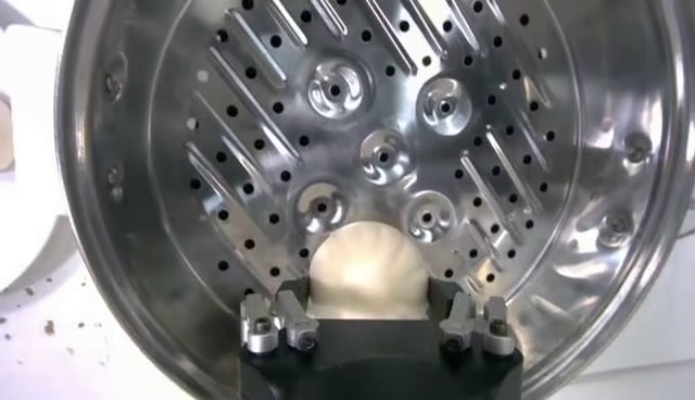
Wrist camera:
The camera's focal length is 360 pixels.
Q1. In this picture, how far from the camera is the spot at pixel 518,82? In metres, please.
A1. ~0.234 meters

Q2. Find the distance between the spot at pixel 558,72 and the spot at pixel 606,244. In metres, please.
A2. ~0.114 meters

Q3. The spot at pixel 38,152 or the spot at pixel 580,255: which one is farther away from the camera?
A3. the spot at pixel 580,255

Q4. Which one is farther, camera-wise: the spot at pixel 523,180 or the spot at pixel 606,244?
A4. the spot at pixel 523,180

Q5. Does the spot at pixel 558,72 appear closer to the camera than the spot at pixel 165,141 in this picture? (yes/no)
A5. no

